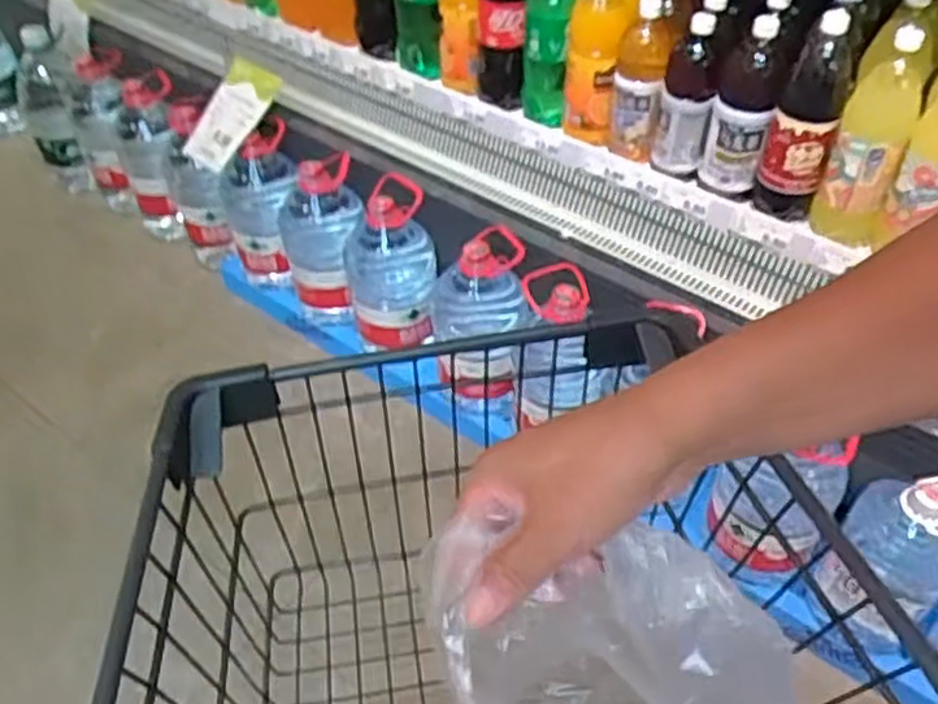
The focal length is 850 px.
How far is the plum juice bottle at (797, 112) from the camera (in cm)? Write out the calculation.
Endpoints: (843, 6), (774, 216)
Real span ≈ 29.8 cm
Span in the image = √((843 - 774)² + (216 - 6)²) = 221 px
Distance = focal length × real span / span in the image = 850 × 29.8 / 221 = 114.6 cm
